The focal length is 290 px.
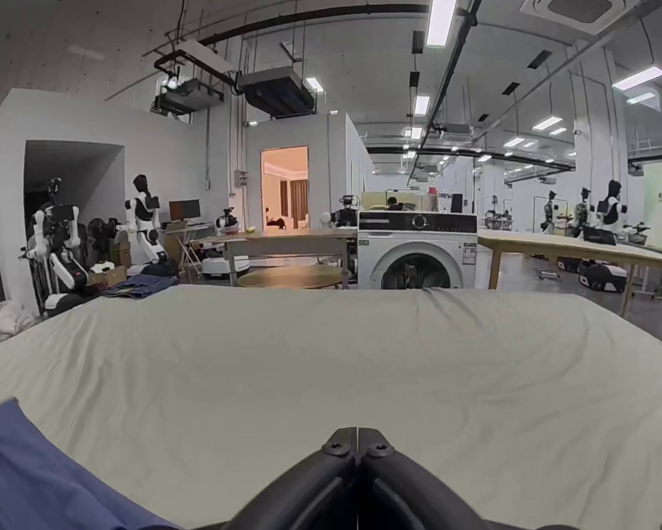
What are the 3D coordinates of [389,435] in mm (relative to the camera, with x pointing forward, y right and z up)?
(310, 70, -209)

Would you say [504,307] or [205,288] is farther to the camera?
[205,288]

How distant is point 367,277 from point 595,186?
6.216 m

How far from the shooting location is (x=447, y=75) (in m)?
4.756

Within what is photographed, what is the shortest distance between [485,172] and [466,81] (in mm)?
3201

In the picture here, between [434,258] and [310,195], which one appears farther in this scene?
[310,195]

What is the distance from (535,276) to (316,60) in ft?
24.022

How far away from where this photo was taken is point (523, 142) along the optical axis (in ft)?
22.255

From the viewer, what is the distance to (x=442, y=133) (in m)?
7.502

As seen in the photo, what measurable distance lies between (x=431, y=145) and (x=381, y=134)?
1.537m

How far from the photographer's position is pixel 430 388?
0.403 metres

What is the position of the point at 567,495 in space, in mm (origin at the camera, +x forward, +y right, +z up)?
(163, 242, -231)

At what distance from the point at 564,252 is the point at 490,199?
271.11 inches

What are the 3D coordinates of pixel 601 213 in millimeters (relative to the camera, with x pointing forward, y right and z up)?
(2857, 3719, 873)

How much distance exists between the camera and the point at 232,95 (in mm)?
5709

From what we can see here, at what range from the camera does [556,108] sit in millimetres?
5467

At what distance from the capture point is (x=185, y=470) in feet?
0.825

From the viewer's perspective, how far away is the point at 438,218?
1.310 meters

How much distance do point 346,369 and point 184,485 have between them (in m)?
0.318

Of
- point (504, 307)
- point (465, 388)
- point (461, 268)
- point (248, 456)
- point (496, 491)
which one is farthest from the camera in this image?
point (461, 268)

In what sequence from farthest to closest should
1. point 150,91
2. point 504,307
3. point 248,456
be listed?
point 150,91 → point 504,307 → point 248,456

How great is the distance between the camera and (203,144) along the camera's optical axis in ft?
19.253

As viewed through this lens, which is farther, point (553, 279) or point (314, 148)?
point (314, 148)
